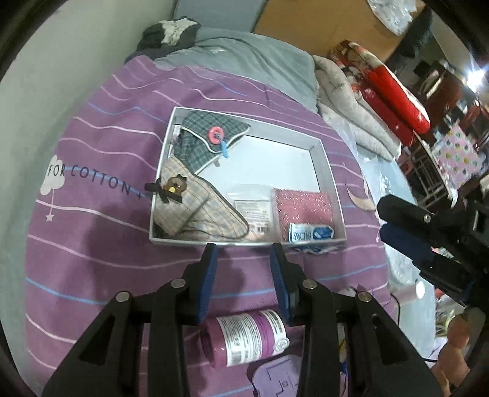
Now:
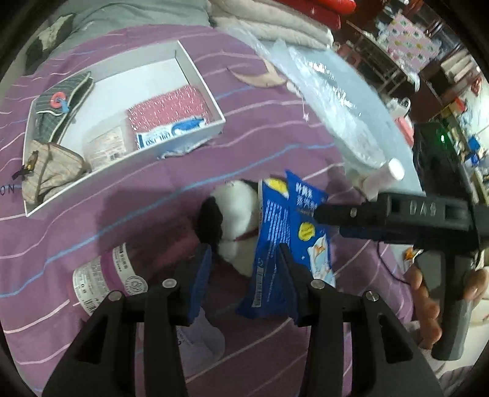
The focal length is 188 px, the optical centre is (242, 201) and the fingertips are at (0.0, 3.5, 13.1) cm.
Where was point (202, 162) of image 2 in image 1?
[325, 263]
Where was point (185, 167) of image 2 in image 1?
[315, 264]
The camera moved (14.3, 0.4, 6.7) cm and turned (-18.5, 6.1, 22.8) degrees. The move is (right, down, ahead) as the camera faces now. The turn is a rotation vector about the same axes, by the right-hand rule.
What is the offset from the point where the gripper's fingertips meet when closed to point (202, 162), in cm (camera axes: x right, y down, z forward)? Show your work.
In image 1: (325, 263)
Lens distortion: too large to triangulate
Depth ~ 19.6 cm
Right of the camera ~ -4.4 cm
Down from the camera ~ -4.2 cm
Offset = (right, down, depth) - fingertips = (-4.4, -4.2, 19.6) - (0.0, 3.5, 13.1) = (-4.4, -7.7, 6.5) cm
Would closing now pinch that exact spot? no
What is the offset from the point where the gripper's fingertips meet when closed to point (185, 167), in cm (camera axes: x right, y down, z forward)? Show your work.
In image 1: (315, 264)
Lens distortion: too large to triangulate
Depth ~ 18.8 cm
Right of the camera ~ -6.0 cm
Down from the camera ~ -3.5 cm
Offset = (right, down, depth) - fingertips = (-6.0, -3.5, 18.8) - (0.0, 3.5, 13.1) = (-6.0, -7.0, 5.7) cm
Would closing now pinch that exact spot? no
